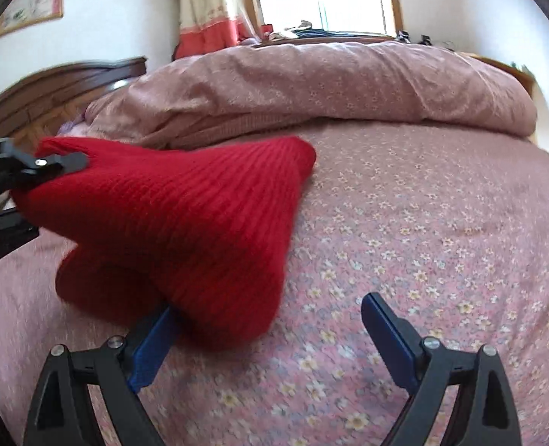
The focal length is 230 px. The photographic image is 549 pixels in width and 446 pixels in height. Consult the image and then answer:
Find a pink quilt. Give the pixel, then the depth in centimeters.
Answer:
(338, 84), 32.9 centimeters

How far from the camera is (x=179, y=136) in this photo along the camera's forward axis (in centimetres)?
39.5

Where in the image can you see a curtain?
(209, 12)

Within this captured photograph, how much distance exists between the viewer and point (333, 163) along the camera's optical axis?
28.6 cm

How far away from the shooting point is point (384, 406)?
0.079 meters

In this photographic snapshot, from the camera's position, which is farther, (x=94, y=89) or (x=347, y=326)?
(x=94, y=89)

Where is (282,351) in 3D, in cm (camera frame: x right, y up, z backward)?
(0.5, -7.1, -11.4)

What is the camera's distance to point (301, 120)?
389 millimetres

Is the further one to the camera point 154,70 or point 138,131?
point 154,70

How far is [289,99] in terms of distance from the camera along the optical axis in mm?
345

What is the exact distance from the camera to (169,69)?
0.420 meters

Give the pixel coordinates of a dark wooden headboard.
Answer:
[65,91]

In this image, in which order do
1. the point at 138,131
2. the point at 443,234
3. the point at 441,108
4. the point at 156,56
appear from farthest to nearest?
the point at 156,56 > the point at 138,131 > the point at 441,108 > the point at 443,234

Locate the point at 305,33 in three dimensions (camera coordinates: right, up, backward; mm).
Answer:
(297, 1763, -1608)

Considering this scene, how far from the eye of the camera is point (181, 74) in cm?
36.4

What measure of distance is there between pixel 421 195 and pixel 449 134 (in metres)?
0.254

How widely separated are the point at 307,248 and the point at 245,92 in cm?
29.9

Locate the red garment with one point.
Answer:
(176,216)

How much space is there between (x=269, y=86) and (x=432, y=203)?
0.303 metres

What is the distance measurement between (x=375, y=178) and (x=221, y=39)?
2.327m

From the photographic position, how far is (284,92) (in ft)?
1.119
